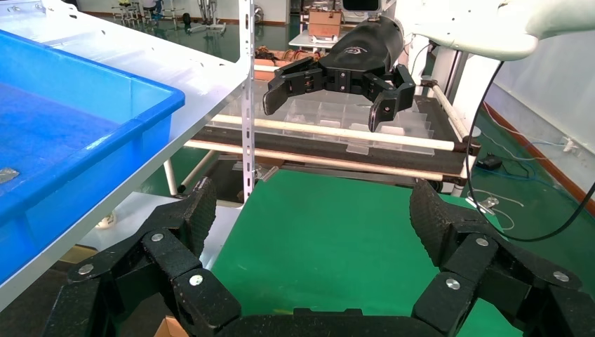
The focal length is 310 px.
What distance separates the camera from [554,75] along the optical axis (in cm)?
274.4

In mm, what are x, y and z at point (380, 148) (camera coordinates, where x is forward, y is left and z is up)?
(1075, -290, 84)

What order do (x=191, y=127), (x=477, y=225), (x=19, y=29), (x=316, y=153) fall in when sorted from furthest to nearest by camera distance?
1. (x=316, y=153)
2. (x=19, y=29)
3. (x=191, y=127)
4. (x=477, y=225)

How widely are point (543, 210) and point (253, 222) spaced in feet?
8.060

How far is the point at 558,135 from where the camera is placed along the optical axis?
103.04 inches

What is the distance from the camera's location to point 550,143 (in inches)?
106.15

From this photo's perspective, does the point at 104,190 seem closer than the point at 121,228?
Yes

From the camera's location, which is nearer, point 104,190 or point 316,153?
point 104,190

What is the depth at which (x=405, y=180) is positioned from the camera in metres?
1.086

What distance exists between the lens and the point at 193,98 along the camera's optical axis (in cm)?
53.1

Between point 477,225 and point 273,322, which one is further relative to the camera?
point 477,225

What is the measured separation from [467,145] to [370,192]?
1.301ft

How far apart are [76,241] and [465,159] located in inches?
41.60

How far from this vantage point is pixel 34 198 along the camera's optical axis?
207 mm

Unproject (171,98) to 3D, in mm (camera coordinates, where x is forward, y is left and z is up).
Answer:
(358, 149, 87)

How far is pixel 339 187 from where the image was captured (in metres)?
0.826

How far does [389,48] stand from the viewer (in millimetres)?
376

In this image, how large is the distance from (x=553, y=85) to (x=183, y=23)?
560.6cm

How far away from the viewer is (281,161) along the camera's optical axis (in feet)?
3.761

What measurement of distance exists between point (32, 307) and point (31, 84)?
1.346 feet

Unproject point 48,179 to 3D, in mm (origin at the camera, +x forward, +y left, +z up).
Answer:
(215, 178, -5)

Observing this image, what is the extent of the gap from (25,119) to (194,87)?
0.897ft

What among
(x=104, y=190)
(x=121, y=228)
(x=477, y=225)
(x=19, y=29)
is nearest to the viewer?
(x=477, y=225)
